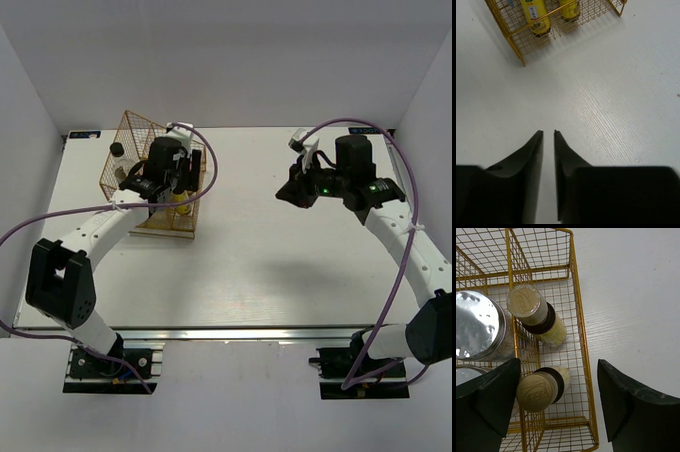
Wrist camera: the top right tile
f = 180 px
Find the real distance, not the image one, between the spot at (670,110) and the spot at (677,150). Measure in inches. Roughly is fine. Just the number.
3
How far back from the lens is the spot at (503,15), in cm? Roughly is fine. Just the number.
46
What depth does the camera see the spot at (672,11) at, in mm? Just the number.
426
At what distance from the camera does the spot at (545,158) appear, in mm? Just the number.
115
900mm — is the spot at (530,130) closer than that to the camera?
yep
